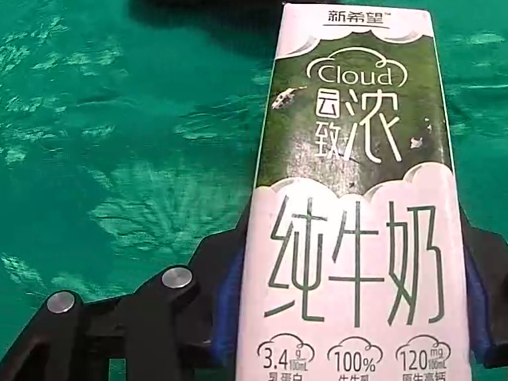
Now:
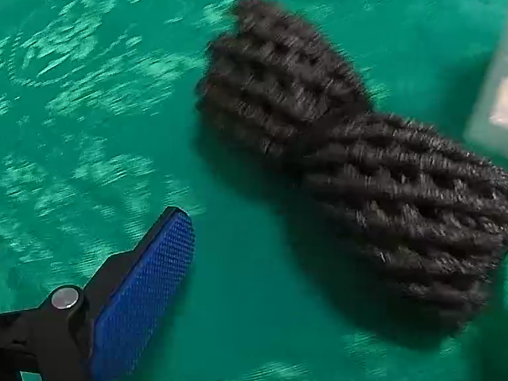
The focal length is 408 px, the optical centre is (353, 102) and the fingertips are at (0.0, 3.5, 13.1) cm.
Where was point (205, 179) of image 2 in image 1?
[144, 29]
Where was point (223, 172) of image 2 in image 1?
[155, 21]
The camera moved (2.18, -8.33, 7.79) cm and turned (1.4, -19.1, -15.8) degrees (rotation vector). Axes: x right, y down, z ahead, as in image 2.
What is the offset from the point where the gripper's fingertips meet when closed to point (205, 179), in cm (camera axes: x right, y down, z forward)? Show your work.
Same point in image 1: (144, 29)
Lens distortion: too large to triangulate
Depth by eye ≈ 13.8 cm
Right of the camera ≈ -5.3 cm
Down from the camera ≈ 2.8 cm
Offset = (right, down, depth) - fingertips = (-5.3, 2.8, 13.8) - (0.0, 3.5, 13.1) = (-5.3, -0.7, 0.7) cm
If I closed now, would that point be between the fingertips? no
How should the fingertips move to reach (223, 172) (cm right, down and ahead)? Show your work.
Same point in image 1: (155, 21)
Lens distortion: too large to triangulate
Depth by eye ≈ 14.0 cm
Right of the camera ≈ -4.7 cm
Down from the camera ≈ 2.5 cm
Offset = (right, down, depth) - fingertips = (-4.7, 2.5, 14.0) - (0.0, 3.5, 13.1) = (-4.7, -1.0, 0.9) cm
If I closed now, would that point be between the fingertips? maybe
